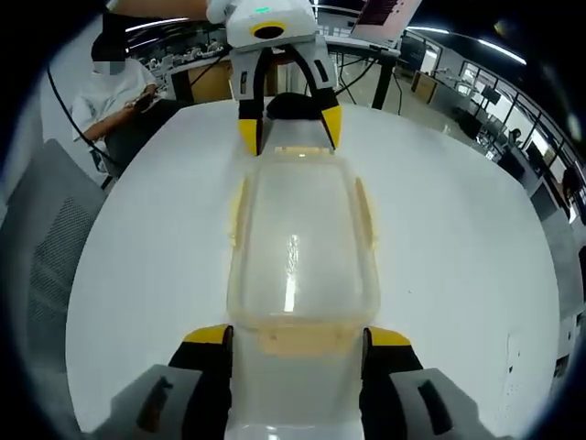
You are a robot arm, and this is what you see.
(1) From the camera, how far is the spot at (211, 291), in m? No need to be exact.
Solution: approx. 0.13 metres
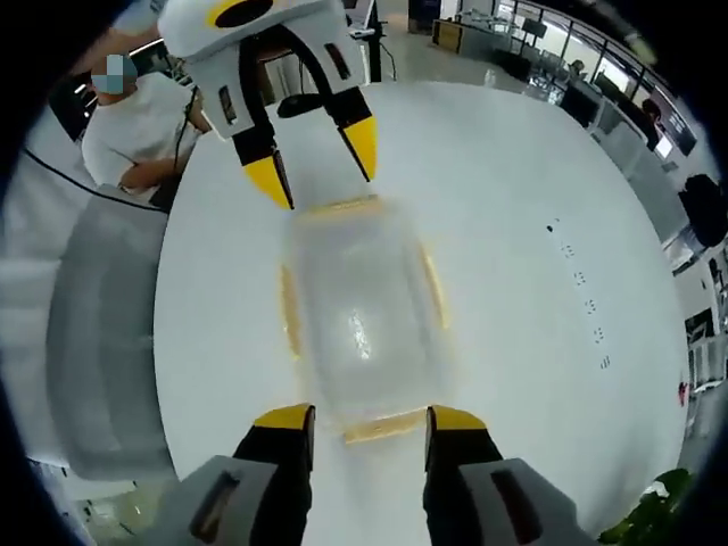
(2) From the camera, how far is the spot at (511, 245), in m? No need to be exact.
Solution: approx. 0.25 metres
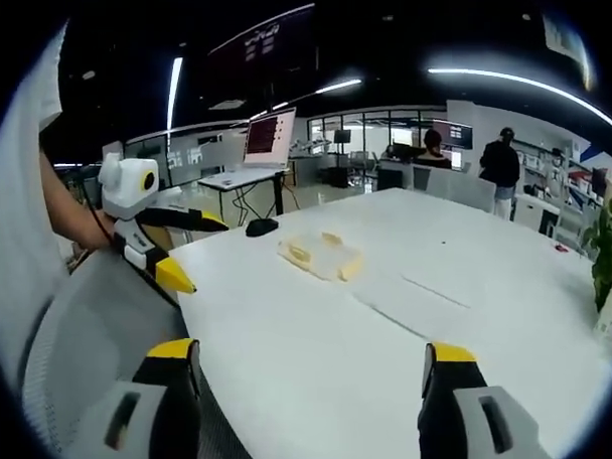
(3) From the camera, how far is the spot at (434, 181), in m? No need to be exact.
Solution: approx. 1.11 metres
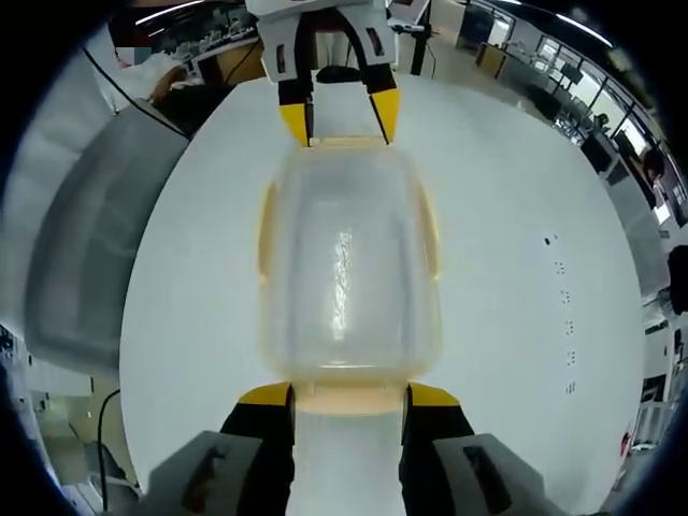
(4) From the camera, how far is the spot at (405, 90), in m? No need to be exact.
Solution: approx. 0.34 metres
